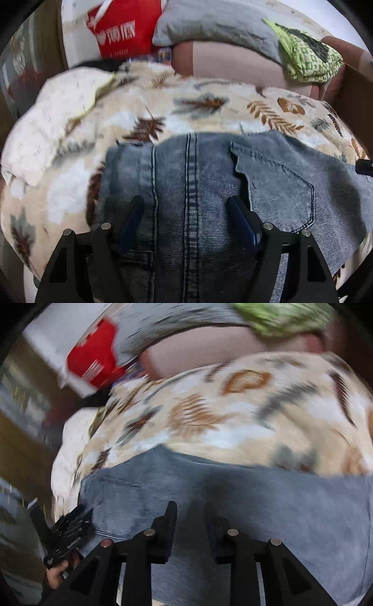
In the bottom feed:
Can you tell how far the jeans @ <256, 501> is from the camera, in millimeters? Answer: Close to 160 millimeters.
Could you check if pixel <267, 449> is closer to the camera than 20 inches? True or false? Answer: true
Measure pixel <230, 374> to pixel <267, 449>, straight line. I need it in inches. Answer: Close to 10.6 inches.
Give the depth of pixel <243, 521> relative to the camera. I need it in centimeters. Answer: Somewhere near 15.5 centimeters.
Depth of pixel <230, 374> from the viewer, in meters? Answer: Somewhere near 0.326 meters.
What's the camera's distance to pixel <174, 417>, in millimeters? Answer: 325 millimeters.
